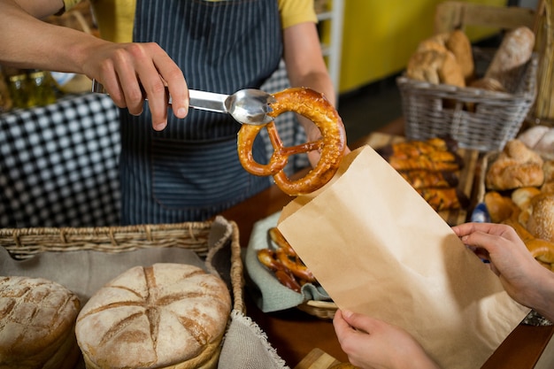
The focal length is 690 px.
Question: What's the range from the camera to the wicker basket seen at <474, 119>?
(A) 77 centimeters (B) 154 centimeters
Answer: B

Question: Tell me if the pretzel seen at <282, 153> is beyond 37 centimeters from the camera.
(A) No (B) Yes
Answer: B

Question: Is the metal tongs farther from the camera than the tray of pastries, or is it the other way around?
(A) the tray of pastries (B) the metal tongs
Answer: A

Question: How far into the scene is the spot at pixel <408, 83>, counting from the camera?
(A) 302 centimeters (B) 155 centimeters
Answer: B

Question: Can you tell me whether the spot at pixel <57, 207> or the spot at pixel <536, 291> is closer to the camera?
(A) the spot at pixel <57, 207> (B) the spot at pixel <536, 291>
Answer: B

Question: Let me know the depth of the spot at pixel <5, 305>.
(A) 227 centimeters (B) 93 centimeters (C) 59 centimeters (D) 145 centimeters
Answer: B

